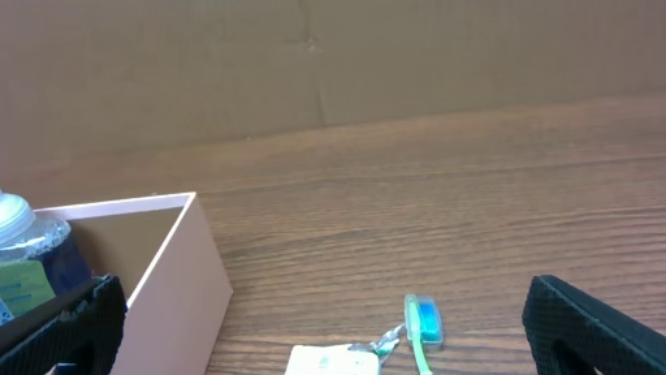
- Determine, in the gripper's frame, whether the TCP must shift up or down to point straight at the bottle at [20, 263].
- Down.
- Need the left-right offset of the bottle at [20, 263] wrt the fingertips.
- Left by 0.213m.
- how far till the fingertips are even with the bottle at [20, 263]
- 0.162m.
